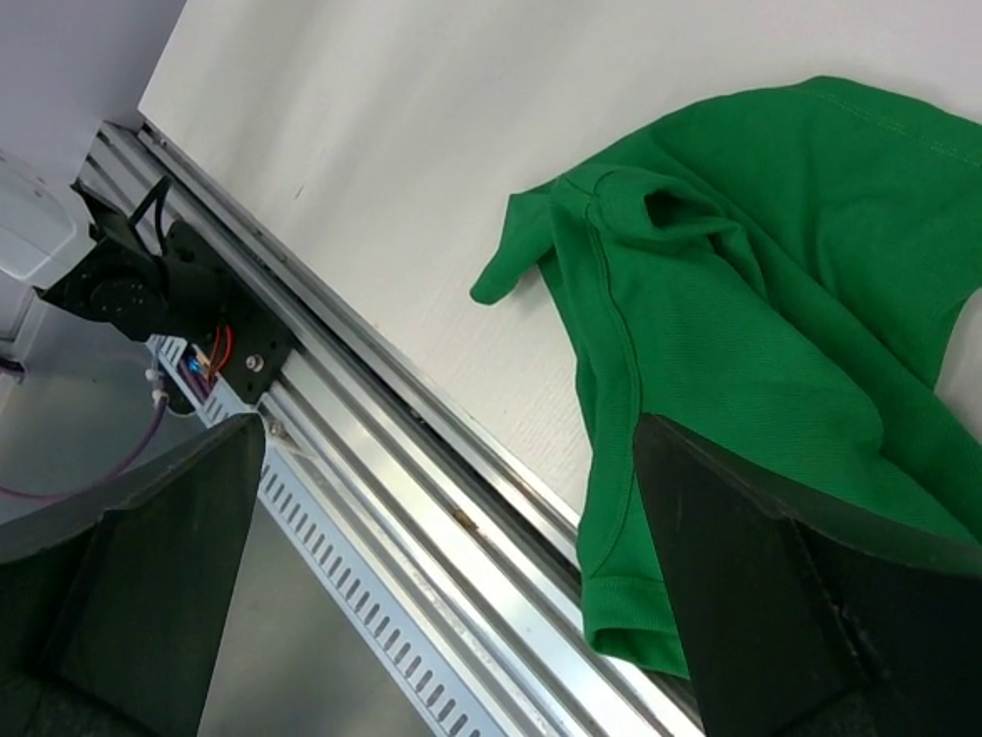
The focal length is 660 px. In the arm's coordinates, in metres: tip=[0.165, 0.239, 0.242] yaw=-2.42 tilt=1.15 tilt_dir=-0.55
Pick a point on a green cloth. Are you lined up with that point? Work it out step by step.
Green cloth: at (760, 264)
Going straight down, the gripper lands at: (696, 448)
Offset right in the picture ≈ 0.041 m
Offset up in the picture ≈ 0.085 m
Picture right, in the arm's axes = (cos(yaw), sin(yaw)) = (cos(-2.42), sin(-2.42)) = (-0.751, -0.661)
Picture up, in the arm's axes = (-sin(yaw), cos(yaw)) = (0.661, -0.751)
Move = offset right × picture right + offset up × picture up = 0.041 × (-0.751, -0.661) + 0.085 × (0.661, -0.751) = (0.025, -0.091) m
New position = tip + move = (0.165, 0.239) + (0.025, -0.091) = (0.190, 0.148) m
Length of the move = √(0.025² + (-0.091)²) = 0.094 m
Lined up (within 0.02 m)? 0.094 ≥ 0.02, so no
